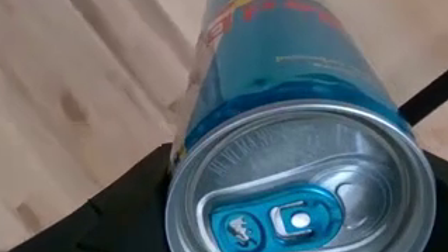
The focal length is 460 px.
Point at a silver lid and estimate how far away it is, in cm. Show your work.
Pixel: (325, 145)
Opposite edges: (167, 207), (434, 207)
Apparent size = 434 - 167 = 267 px
Physical size ~ 4.9 cm
Distance = focal length * physical size / apparent size = 460 * 4.9 / 267 = 8.4 cm
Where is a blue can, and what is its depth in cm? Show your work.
Pixel: (302, 199)
Opposite edges: (185, 116), (430, 172)
Apparent size = sqrt((430 - 185)**2 + (172 - 116)**2) = 251 px
Physical size ~ 4.5 cm
Distance = focal length * physical size / apparent size = 460 * 4.5 / 251 = 8.2 cm
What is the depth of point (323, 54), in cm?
9.2
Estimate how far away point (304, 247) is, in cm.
8.2
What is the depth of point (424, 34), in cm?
24.2
